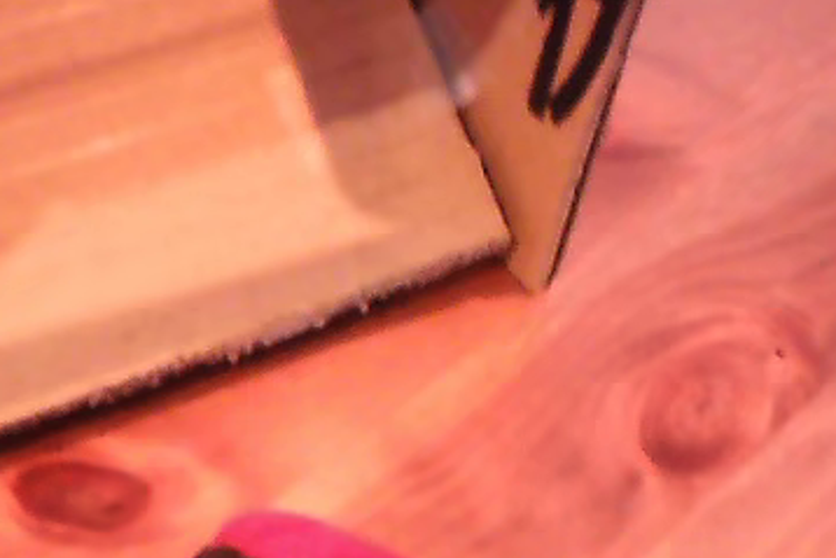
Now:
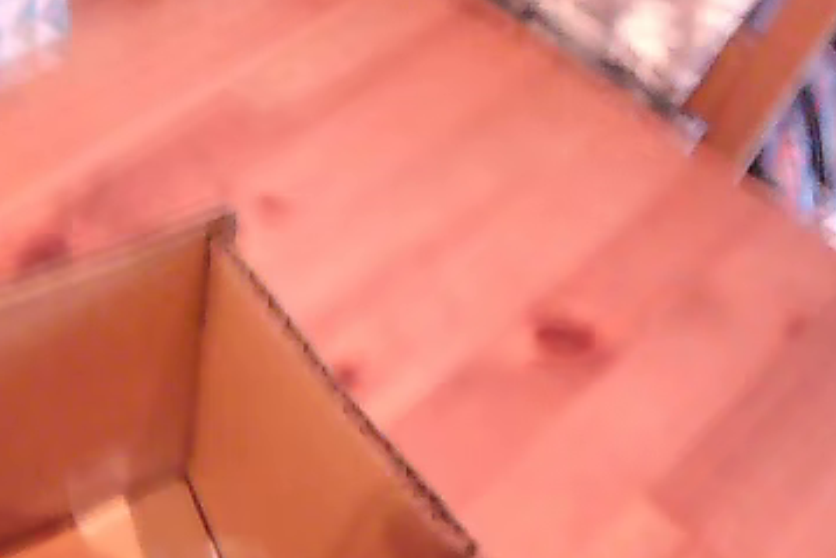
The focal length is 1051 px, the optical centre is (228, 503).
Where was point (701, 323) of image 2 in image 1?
out of view
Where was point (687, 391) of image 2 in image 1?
out of view
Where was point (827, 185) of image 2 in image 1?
out of view
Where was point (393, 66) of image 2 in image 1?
out of view
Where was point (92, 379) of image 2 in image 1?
out of view
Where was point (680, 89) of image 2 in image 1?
out of view
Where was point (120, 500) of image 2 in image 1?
out of view
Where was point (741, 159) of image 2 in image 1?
out of view
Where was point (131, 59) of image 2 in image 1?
out of view
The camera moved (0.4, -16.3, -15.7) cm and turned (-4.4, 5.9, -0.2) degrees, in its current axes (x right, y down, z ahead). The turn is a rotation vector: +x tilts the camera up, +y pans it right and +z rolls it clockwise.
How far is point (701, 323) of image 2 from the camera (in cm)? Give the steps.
Same point in image 1: out of view, so can't triangulate
Estimated depth: about 49.8 cm
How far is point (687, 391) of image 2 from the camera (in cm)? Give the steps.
Same point in image 1: out of view, so can't triangulate
Estimated depth: about 47.6 cm
